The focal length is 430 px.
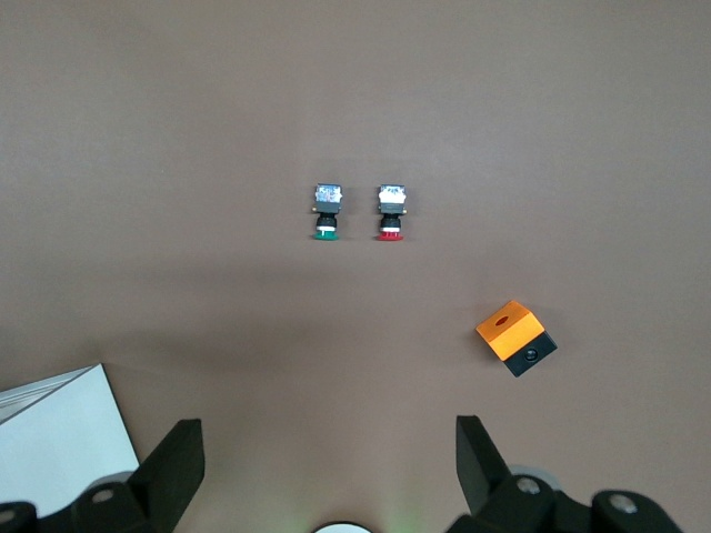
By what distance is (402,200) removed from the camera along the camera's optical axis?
0.606m

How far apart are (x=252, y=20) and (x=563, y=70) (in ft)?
1.445

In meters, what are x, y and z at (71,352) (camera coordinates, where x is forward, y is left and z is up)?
(0.686, 0.461, -0.136)

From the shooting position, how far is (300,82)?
1.995 ft

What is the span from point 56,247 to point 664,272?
92.8cm

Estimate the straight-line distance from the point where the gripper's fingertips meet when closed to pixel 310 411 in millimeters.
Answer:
561

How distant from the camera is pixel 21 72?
2.019 feet

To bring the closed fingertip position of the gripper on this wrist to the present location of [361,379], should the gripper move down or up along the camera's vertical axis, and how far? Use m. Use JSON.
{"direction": "down", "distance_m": 0.116}

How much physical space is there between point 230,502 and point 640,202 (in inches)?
31.85

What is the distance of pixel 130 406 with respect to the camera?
699 millimetres

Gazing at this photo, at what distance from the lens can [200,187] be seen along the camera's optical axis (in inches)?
25.06

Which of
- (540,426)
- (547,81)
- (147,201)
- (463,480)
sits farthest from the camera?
(540,426)

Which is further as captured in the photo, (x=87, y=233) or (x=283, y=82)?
(x=87, y=233)

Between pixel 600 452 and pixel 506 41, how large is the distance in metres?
0.651

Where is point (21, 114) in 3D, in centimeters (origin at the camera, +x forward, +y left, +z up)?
(62.5, 49.3, 22.5)

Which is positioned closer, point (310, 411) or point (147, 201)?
point (147, 201)

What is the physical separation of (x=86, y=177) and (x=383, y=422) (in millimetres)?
595

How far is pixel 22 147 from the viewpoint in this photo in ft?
2.076

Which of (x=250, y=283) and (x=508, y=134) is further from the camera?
(x=250, y=283)

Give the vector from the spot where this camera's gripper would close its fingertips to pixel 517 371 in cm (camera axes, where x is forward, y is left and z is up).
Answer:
(43.0, -23.1, -8.3)

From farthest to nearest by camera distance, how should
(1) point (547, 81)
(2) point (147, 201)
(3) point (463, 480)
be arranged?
1. (2) point (147, 201)
2. (1) point (547, 81)
3. (3) point (463, 480)

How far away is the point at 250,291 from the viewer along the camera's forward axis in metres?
0.662

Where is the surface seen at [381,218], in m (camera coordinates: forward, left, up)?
(0.638, -0.035, 0.074)

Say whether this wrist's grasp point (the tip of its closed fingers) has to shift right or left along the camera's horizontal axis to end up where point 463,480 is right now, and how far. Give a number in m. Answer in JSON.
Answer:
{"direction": "right", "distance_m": 0.045}

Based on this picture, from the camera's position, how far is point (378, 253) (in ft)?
2.123

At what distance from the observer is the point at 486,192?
0.628m

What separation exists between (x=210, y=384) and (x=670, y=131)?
0.787 metres
